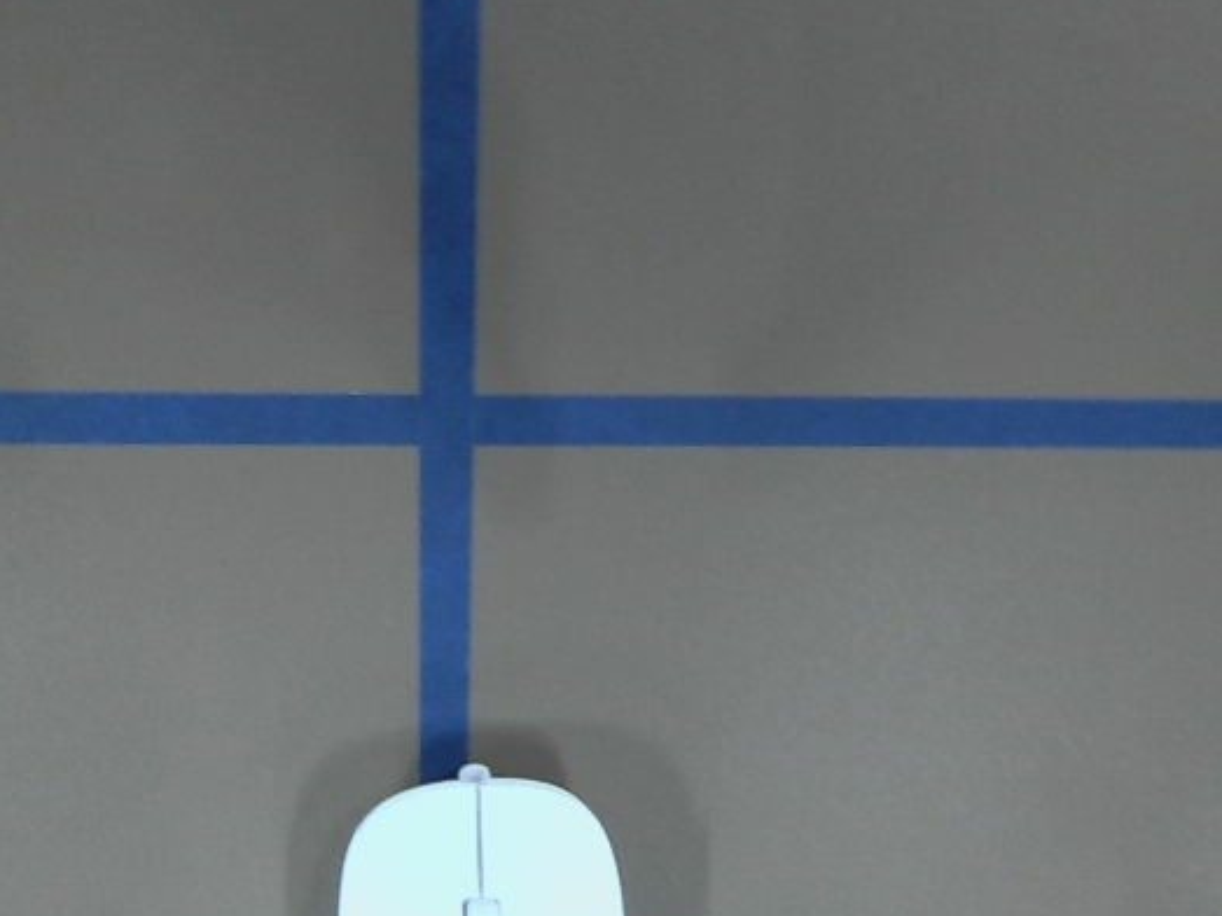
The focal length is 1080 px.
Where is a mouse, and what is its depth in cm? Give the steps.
Location: (477, 872)
Endpoints: (342, 871), (618, 871)
Size in pixels = 618 - 342 = 276 px
Real size: about 5.3 cm
Depth = focal length * real size / size in pixels = 1080 * 5.3 / 276 = 20.7 cm
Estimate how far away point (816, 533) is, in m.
0.21
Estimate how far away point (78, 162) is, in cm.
18.1
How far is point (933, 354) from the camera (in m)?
0.20
